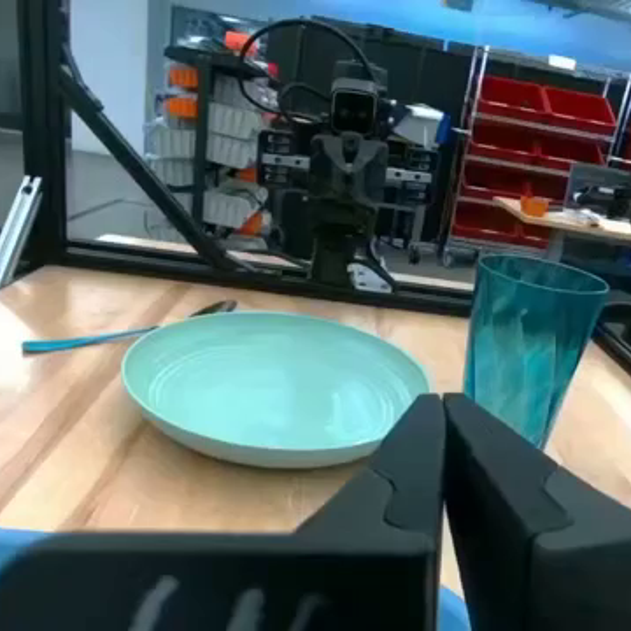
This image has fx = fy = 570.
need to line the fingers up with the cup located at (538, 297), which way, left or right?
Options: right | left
right

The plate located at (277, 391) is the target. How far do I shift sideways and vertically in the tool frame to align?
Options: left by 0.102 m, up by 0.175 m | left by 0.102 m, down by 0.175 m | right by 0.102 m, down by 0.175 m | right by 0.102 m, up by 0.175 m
left by 0.102 m, down by 0.175 m

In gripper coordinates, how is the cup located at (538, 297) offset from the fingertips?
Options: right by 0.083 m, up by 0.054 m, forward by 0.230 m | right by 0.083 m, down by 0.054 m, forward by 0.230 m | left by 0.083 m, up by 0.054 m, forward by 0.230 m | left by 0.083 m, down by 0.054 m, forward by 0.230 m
right by 0.083 m, down by 0.054 m, forward by 0.230 m

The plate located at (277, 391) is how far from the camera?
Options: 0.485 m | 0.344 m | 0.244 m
0.485 m

